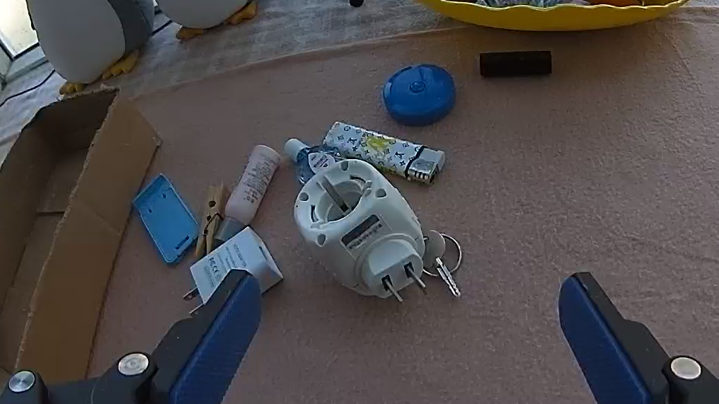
- To get the wooden clothespin out of the picture by the longest sideways route, do I slide it left or right?
(A) right
(B) left
- (A) right
- If you guide a person sharing the camera's view toward the black bar by clock directions, with 12 straight ahead, is it closer to 3 o'clock or 9 o'clock?
(A) 3 o'clock
(B) 9 o'clock
- (A) 3 o'clock
- Using a depth slice that isolates whichever of the black bar and the white plug-in adapter is nearer, would the slice contain the white plug-in adapter?
(A) yes
(B) no
- (A) yes
- Imagine showing someone this image flipped left-to-right; which object would they see farther right, the blue round disc or the white tube?
(A) the white tube
(B) the blue round disc
- (A) the white tube
- Which side of the white plug-in adapter is the inner side, facing the wooden clothespin, in the image, right or left?
(A) left
(B) right
- (A) left
- Which way should a virtual pan shift the view, left or right, so that the black bar drifts toward the centre?
(A) left
(B) right
- (B) right
